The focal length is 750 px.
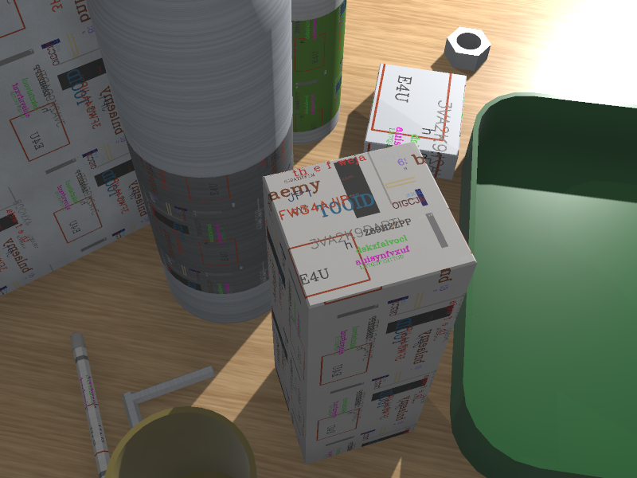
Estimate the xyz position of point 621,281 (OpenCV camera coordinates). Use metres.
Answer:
(0.208, 0.029, 0.514)

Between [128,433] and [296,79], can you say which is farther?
[296,79]

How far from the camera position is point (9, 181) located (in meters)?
0.430

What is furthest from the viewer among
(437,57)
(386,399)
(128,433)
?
(437,57)

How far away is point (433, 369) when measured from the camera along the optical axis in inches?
14.83

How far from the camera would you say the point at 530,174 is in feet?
1.851

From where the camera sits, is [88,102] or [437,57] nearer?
[88,102]

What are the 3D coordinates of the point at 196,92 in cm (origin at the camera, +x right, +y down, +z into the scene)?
(-5.2, -6.2, 31.6)

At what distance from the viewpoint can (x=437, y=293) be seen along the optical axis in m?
0.305

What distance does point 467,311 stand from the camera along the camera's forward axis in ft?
1.478

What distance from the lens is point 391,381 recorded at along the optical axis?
372 mm

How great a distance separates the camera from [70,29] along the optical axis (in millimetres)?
380

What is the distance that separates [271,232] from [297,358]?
6.3 centimetres

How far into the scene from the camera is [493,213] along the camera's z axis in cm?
54.3

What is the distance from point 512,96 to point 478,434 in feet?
0.849

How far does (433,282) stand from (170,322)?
247 millimetres

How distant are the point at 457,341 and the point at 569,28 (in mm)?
343
